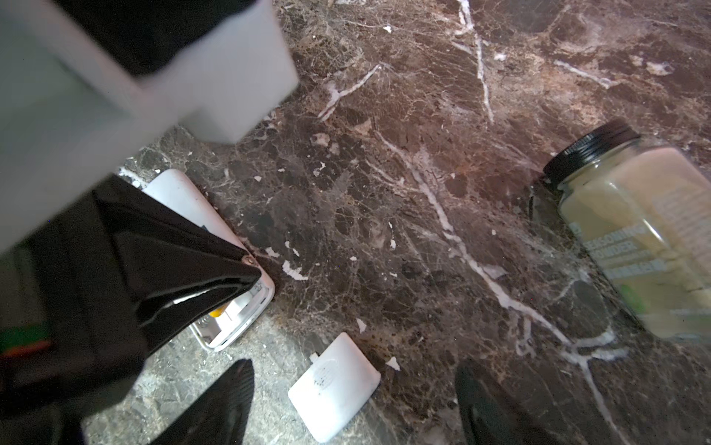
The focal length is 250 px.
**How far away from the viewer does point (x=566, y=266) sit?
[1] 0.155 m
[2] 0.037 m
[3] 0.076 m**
[1]

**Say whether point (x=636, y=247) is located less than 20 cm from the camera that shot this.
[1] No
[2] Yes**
[2]

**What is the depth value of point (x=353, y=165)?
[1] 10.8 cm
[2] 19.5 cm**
[2]

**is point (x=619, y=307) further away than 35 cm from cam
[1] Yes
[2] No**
[2]

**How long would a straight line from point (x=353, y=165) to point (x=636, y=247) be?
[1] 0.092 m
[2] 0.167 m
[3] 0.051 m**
[2]

